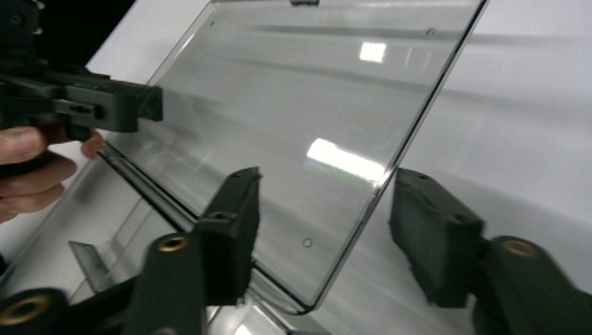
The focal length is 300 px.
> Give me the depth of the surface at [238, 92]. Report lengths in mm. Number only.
232
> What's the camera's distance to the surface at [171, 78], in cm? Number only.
29.9
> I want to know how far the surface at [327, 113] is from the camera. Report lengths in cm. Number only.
17.6
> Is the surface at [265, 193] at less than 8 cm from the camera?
no
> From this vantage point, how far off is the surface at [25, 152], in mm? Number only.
188
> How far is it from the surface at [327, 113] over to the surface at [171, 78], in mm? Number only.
195
